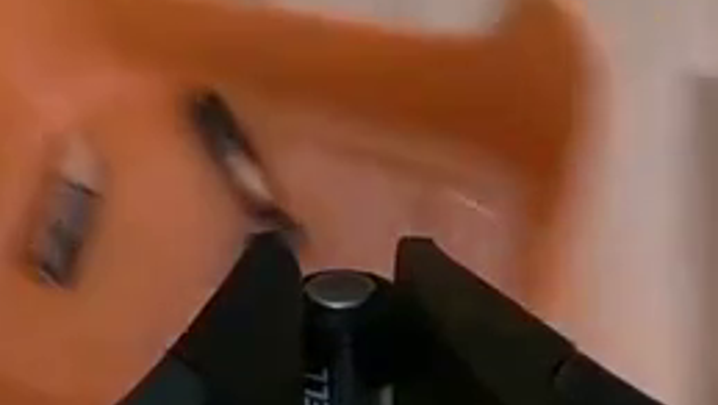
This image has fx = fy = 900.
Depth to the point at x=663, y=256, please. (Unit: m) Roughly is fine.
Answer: 0.27 meters
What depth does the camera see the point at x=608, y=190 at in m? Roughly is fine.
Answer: 0.28 meters
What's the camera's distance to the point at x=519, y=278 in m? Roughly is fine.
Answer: 0.27 meters
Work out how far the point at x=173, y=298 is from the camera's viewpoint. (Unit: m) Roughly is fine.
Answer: 0.29 meters
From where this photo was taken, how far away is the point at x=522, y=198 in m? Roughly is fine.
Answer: 0.28 meters
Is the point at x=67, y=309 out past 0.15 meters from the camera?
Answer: yep
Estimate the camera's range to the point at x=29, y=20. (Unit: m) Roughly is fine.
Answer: 0.30 meters
